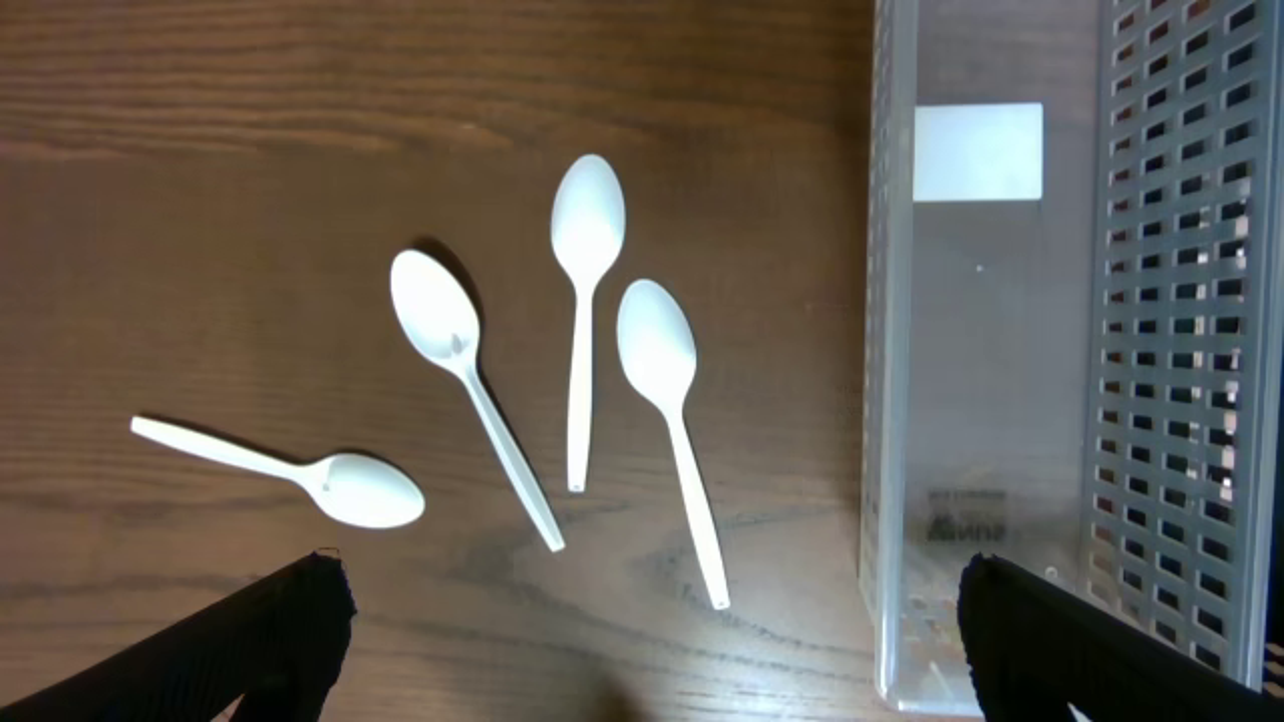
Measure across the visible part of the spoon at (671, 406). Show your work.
True span ≈ 16.9 cm
Edge pixels: (640, 282), (722, 609)
Apparent span = √((722 - 640)² + (609 - 282)²) = 337 px
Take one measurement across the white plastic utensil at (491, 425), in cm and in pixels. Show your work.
True span ≈ 16.9 cm
Edge pixels: (405, 251), (554, 550)
Apparent span = √((554 - 405)² + (550 - 251)²) = 334 px
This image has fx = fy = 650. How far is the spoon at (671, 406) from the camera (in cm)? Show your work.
Depth = focal length · true span / apparent span = 650 · 16.9 / 337 = 32.6 cm
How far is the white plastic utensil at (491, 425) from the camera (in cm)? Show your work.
Depth = focal length · true span / apparent span = 650 · 16.9 / 334 = 32.9 cm
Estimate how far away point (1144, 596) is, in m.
0.27
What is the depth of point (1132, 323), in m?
0.28
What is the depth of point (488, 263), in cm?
33.3
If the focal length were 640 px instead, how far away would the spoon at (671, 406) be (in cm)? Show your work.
Depth = focal length · true span / apparent span = 640 · 16.9 / 337 = 32.1 cm
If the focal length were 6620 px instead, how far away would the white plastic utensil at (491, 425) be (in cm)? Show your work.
Depth = focal length · true span / apparent span = 6620 · 16.9 / 334 = 335.0 cm
